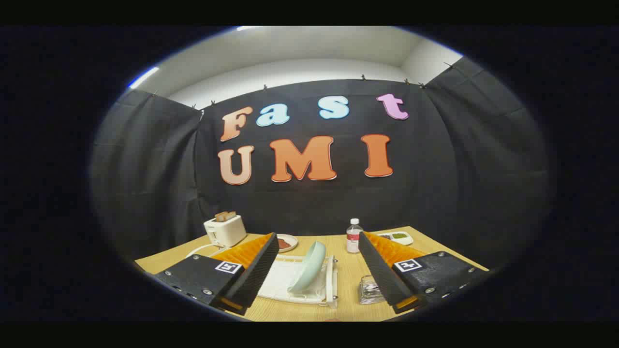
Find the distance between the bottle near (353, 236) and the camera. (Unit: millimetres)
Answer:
536 mm
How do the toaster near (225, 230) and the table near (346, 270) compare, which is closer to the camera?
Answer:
the table
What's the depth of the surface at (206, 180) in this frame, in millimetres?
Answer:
926 mm
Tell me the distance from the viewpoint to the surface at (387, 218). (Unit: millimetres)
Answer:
780 mm
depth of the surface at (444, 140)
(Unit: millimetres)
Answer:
698 mm
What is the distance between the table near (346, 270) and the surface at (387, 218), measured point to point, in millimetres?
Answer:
457 mm
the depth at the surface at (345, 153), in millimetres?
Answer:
814 mm
